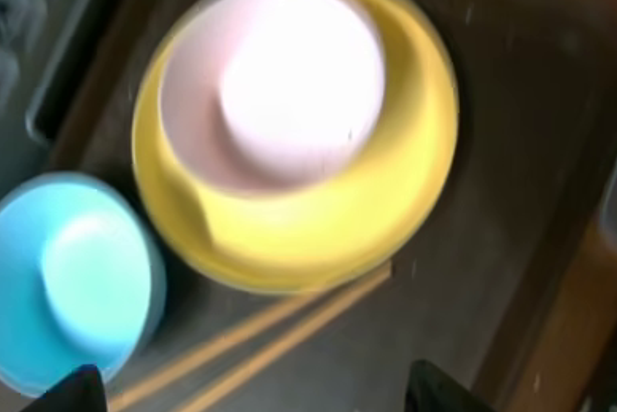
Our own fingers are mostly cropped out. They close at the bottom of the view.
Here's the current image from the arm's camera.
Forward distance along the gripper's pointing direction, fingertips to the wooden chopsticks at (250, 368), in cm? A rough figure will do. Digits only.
16

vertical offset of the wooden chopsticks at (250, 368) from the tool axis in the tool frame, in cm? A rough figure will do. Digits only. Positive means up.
-13

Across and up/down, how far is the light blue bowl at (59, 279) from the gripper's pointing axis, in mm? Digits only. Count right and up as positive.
(-123, -105)

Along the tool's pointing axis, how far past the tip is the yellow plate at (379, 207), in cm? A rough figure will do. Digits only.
19

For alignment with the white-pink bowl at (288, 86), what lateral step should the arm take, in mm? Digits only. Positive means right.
24

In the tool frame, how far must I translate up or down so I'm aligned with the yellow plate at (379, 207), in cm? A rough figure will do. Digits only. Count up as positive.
-4

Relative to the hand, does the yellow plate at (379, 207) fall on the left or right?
right

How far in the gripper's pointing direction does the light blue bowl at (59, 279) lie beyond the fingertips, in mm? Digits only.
217

